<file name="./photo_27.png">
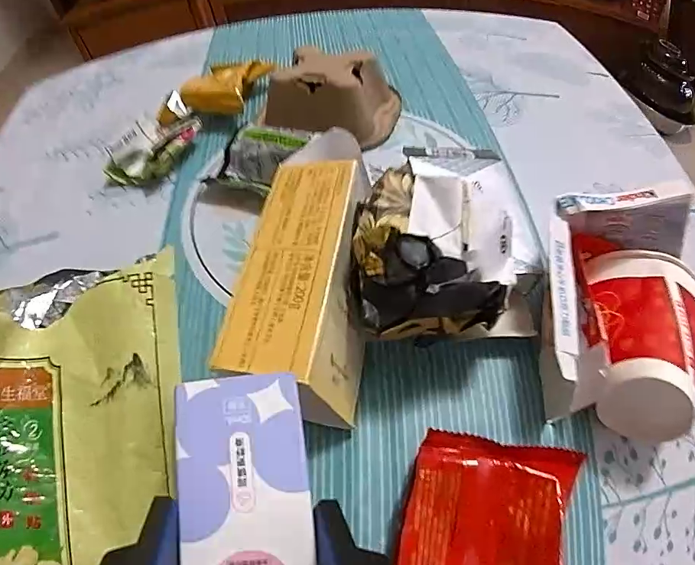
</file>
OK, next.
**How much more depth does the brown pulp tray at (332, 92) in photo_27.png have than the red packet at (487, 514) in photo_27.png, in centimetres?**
Around 13.3 centimetres deeper.

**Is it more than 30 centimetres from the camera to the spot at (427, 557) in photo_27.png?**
No.

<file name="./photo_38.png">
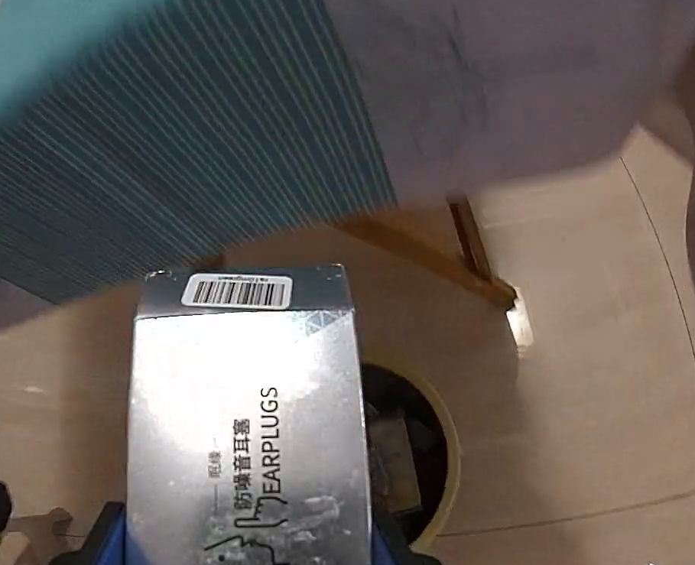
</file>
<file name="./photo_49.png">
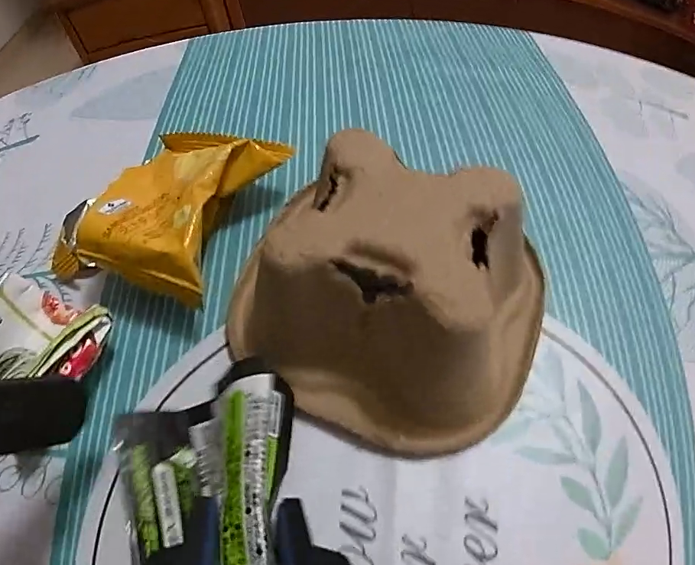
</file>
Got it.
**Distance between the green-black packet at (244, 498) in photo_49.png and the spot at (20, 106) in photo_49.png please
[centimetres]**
About 32.2 centimetres, straight-line.

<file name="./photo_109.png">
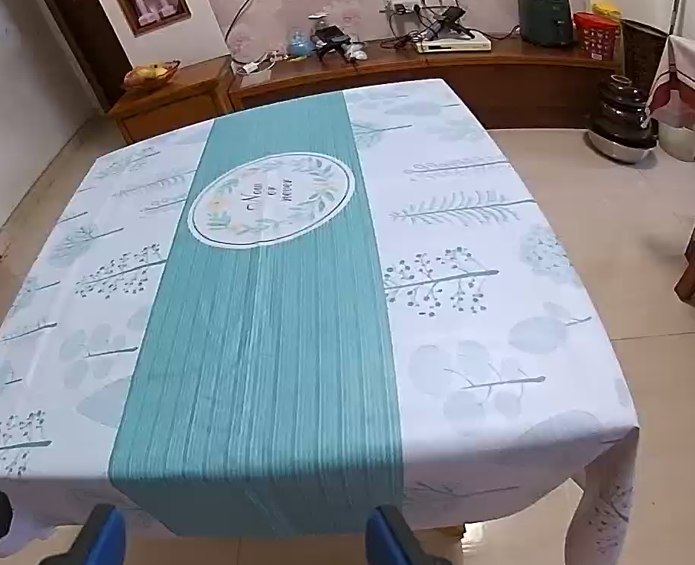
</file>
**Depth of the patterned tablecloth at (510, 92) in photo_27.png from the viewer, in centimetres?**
About 35.7 centimetres.

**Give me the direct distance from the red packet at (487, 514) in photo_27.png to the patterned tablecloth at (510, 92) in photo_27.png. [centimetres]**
I get 32.9 centimetres.

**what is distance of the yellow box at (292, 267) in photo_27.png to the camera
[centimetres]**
Looks like 18.7 centimetres.

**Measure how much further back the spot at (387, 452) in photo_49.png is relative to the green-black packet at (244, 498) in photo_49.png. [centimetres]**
Around 3.0 centimetres, I think.

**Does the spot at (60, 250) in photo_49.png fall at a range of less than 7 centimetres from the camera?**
No.

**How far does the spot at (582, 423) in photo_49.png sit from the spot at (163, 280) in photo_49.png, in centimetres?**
14.3 centimetres

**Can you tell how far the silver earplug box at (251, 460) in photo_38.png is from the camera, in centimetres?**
Looks like 9.9 centimetres.

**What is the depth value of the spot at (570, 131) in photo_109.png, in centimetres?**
Approximately 193.9 centimetres.

